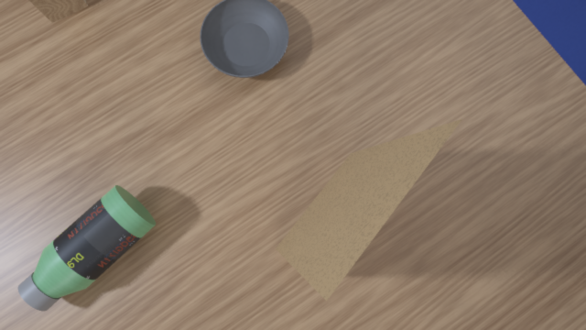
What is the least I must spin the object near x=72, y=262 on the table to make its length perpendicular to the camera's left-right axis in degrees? 45°
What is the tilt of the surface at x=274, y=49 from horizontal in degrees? 30°
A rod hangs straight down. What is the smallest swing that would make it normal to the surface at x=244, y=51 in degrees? 0°
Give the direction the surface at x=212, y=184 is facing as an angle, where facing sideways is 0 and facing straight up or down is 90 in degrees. 90°
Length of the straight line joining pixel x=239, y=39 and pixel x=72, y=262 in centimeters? 24.2 cm
